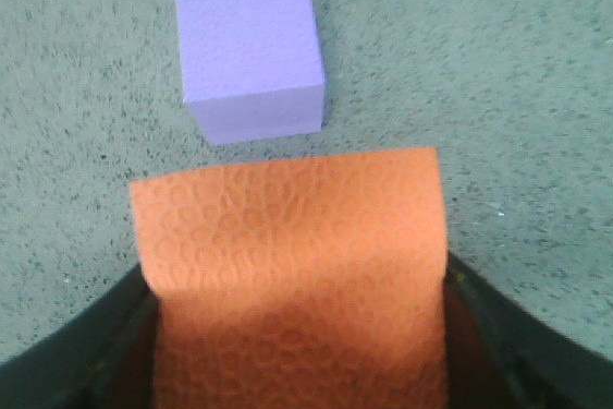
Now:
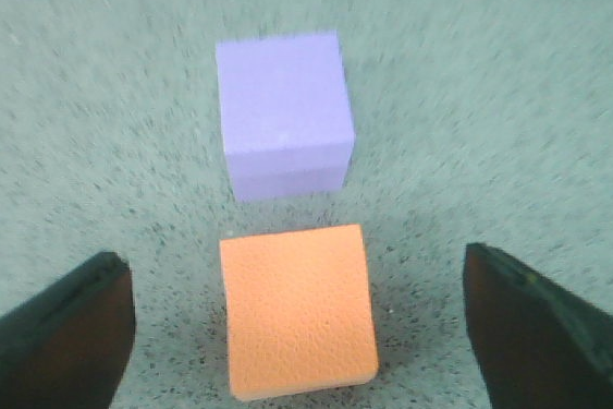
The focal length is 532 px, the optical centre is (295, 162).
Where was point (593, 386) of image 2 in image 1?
on the gripper
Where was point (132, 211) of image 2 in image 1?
[103, 156]
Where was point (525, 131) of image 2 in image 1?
[521, 62]
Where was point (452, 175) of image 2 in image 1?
[440, 111]
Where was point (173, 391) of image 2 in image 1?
hidden
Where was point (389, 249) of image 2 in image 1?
hidden
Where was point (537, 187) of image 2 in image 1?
[532, 122]
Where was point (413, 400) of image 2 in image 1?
hidden
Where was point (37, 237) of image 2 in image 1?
[7, 186]
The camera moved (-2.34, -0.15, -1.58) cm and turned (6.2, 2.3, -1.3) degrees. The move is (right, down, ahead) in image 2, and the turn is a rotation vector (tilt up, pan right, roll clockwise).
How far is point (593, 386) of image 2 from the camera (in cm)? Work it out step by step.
Match in image 1: it moves with the camera, so can't triangulate
Estimated depth ≈ 7.0 cm
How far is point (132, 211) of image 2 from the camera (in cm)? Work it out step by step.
Match in image 1: (103, 156)
Lens distortion: small
With the camera's turn undone = (103, 156) rotated by (-6.2, -2.3, 1.3) degrees = (77, 209)
Shift in x = 77 - 132 = -55 px
Pixels from centre = 77 - 295 = -218 px
Depth = (focal length × move right - pixels from centre × move ahead) / shift = (532 × (-2.34) - (-218) × (-1.58)) / (-55) = (-1244.88 - 344.44) / (-55) = -1589.32 / (-55) = 28.9 cm
